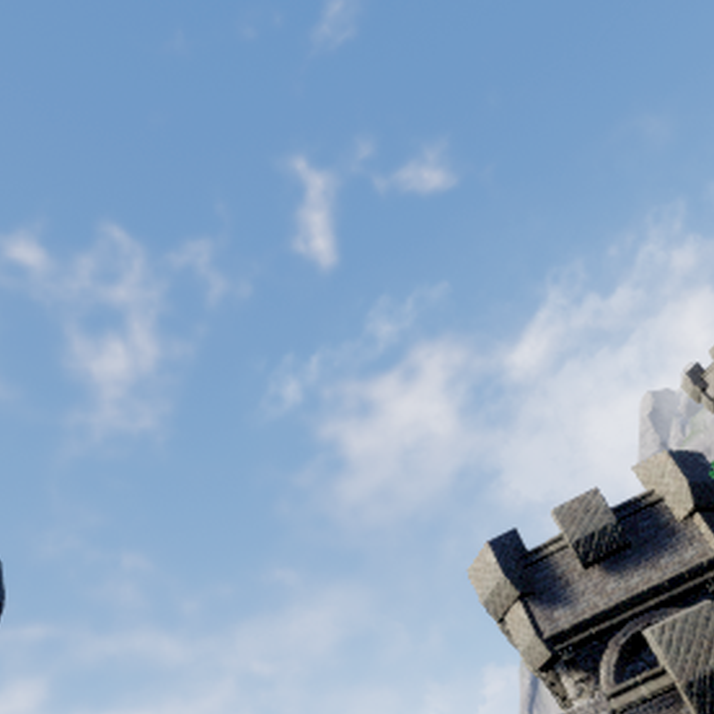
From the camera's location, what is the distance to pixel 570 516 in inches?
846

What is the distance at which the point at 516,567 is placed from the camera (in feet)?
70.5

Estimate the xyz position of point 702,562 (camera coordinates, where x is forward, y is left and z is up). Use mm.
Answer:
(19729, -8642, -5216)

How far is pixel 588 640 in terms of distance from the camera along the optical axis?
65.0 feet

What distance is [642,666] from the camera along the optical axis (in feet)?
75.0

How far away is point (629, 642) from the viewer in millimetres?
19661

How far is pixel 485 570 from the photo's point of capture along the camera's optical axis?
860 inches

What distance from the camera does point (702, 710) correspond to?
1352 cm

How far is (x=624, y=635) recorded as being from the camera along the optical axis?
64.2 feet

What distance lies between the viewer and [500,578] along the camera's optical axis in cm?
2119
